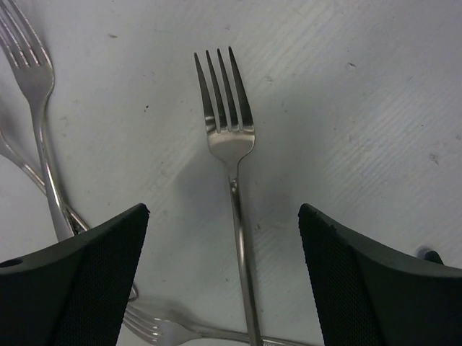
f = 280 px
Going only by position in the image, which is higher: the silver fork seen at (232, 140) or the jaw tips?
the silver fork seen at (232, 140)
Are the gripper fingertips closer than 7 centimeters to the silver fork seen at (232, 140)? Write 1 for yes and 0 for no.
1
